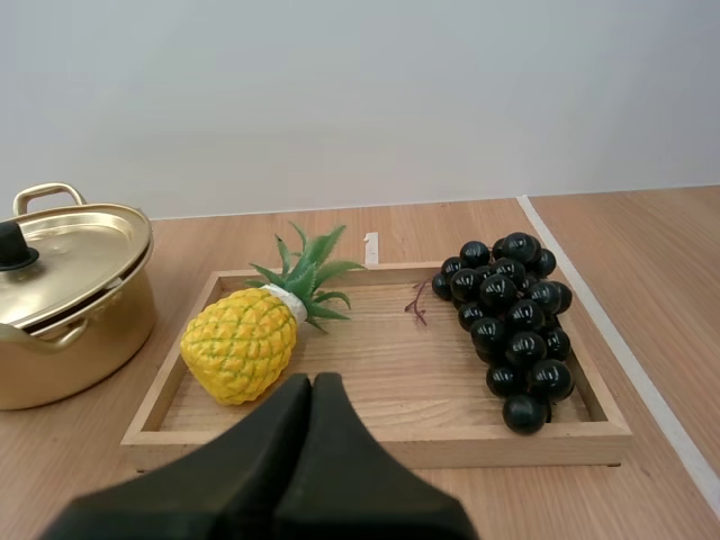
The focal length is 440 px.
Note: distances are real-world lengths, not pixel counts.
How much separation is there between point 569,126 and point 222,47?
34.0 cm

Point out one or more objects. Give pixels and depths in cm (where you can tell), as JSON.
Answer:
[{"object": "yellow pineapple", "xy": [253, 333], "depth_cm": 24.1}, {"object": "gold pot", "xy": [62, 305], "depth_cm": 24.7}, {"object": "wooden tray", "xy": [386, 441]}]

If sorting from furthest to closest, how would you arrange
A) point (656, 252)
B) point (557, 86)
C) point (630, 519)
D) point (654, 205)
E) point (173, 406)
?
point (654, 205)
point (557, 86)
point (656, 252)
point (173, 406)
point (630, 519)

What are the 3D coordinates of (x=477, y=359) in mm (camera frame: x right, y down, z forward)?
(72, 55, 280)

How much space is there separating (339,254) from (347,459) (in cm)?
34.5

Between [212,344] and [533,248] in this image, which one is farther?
[533,248]

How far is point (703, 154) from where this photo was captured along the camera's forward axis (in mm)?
444

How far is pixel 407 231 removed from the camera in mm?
434

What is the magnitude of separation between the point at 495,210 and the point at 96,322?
36.9 centimetres

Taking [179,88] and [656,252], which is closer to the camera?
[656,252]

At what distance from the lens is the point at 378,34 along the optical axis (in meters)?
0.385

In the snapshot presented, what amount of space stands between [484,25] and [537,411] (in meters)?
0.332

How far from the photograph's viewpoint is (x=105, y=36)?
0.389 meters

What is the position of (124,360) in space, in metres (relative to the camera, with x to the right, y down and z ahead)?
(-0.170, 0.061, 0.306)

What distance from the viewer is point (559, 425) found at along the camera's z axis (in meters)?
0.218

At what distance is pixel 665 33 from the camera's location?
38.1 cm

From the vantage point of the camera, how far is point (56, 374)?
0.267 metres

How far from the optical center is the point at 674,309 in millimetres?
312
